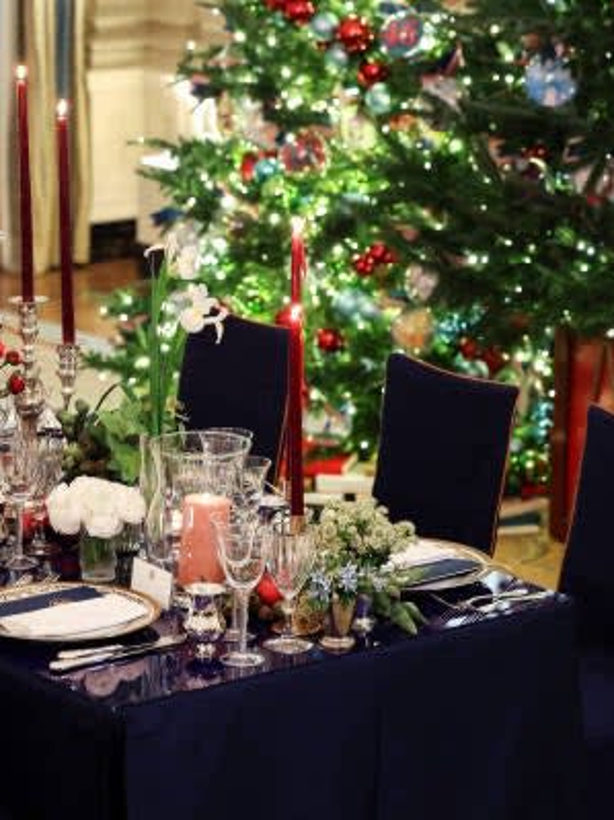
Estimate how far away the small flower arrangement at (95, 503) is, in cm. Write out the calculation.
Edges: (45, 502), (146, 510)
True size across the view ≈ 15.6 cm
Size in pixels = √((146 − 45)² + (510 − 502)²) = 101 px
Focal length ≈ 2090 px
Distance = focal length × true size ÷ size in pixels = 2090 × 15.6 ÷ 101 = 322.8 cm
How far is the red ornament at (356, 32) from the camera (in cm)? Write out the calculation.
Edges: (354, 15), (354, 54)
True size across the view ≈ 10.0 cm
Size in pixels = 54 − 15 = 39 px
Distance = focal length × true size ÷ size in pixels = 2090 × 10.0 ÷ 39 = 535.9 cm
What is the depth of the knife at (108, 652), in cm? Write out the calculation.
Edges: (49, 662), (180, 644)
True size across the view ≈ 18.5 cm
Size in pixels = √((180 − 49)² + (662 − 644)²) = 132 px
Distance = focal length × true size ÷ size in pixels = 2090 × 18.5 ÷ 132 = 292.9 cm
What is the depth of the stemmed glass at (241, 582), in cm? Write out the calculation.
Edges: (240, 520), (249, 668)
True size across the view ≈ 20.3 cm
Size in pixels = √((249 − 240)² + (668 − 520)²) = 148 px
Distance = focal length × true size ÷ size in pixels = 2090 × 20.3 ÷ 148 = 286.7 cm
